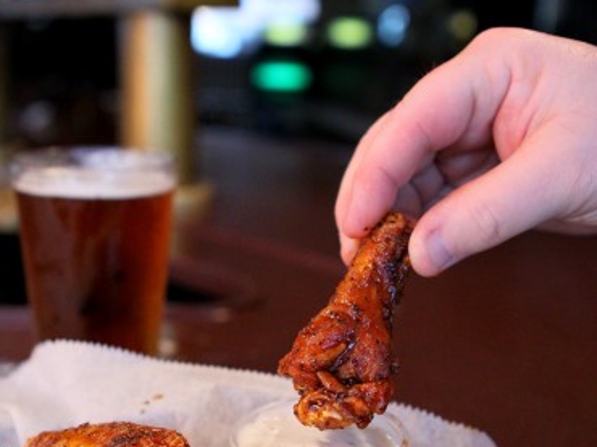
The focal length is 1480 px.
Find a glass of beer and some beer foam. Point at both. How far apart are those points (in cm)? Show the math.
Glass of beer: at (96, 241), depth ≈ 80.6 cm
Beer foam: at (94, 183), depth ≈ 80.4 cm
Difference in the image plane ≈ 3.1 cm
Depth difference = 80.6 − 80.4 = 0.2 cm
Distance = √(difference in the image plane² + depth difference²) = √(3.1² + 0.2²) = 3.1 cm
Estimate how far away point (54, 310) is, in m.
0.825
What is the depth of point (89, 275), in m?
0.813
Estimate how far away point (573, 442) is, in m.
0.723
